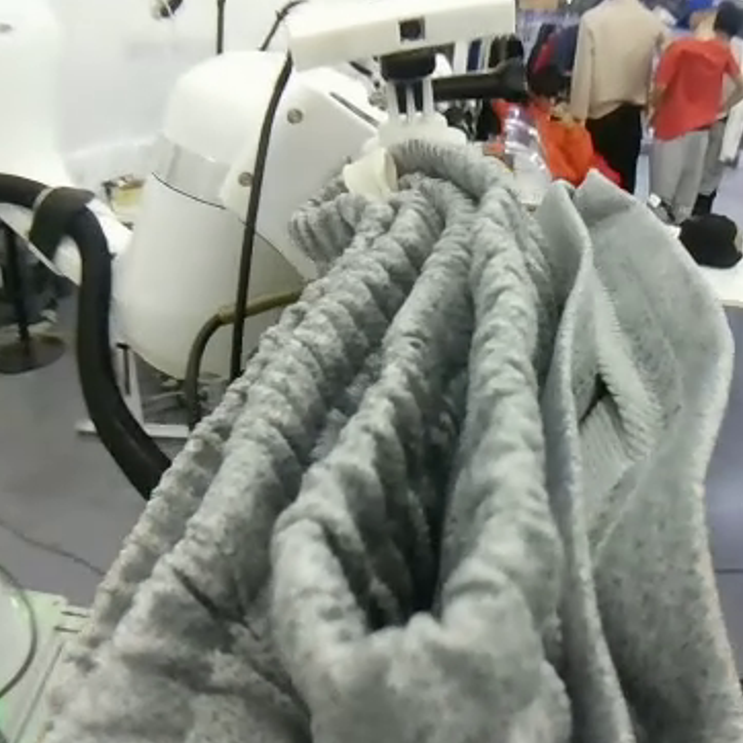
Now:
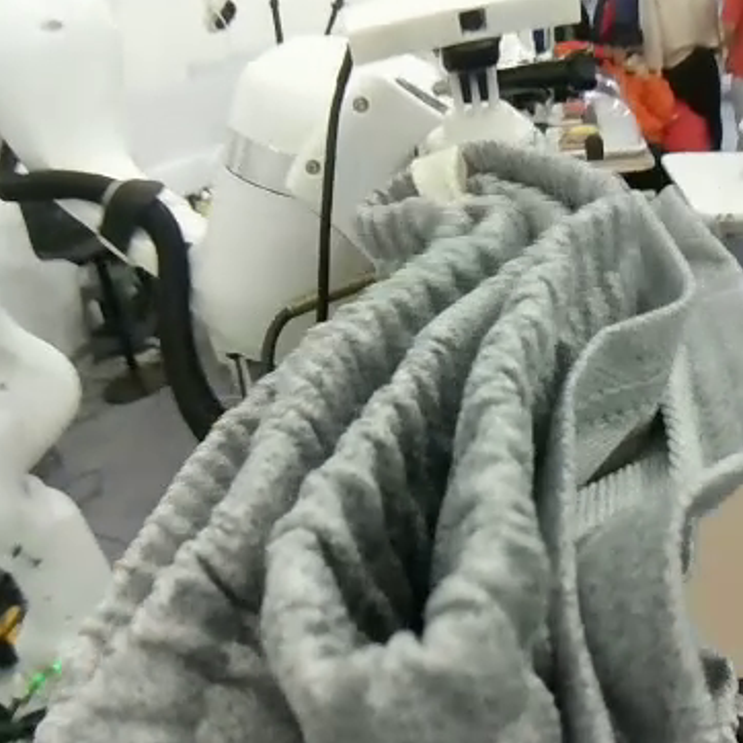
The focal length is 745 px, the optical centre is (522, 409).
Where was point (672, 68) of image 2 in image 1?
[596, 120]
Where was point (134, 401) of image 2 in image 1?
[21, 372]
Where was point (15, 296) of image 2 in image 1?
out of view
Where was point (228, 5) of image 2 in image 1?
out of view
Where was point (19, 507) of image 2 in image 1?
out of view
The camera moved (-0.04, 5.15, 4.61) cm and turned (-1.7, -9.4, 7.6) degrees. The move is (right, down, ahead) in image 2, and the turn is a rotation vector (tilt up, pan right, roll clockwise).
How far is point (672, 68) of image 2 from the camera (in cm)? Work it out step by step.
Match in image 1: (596, 120)
Lens distortion: too large to triangulate
Depth ≈ 363.0 cm
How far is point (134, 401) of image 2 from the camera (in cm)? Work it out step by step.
Match in image 1: (21, 372)
Lens distortion: too large to triangulate
Depth ≈ 291.5 cm
